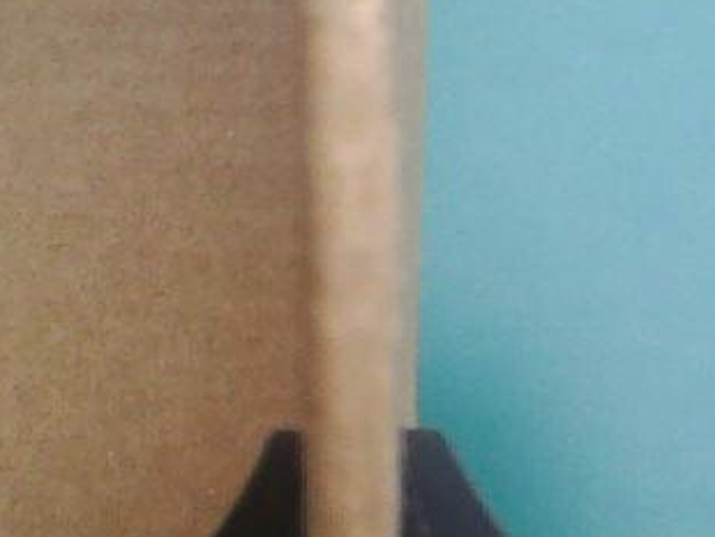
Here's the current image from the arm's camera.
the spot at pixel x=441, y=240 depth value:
42.4 cm
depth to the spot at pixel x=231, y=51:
15.6 cm
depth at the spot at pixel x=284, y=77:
15.6 cm
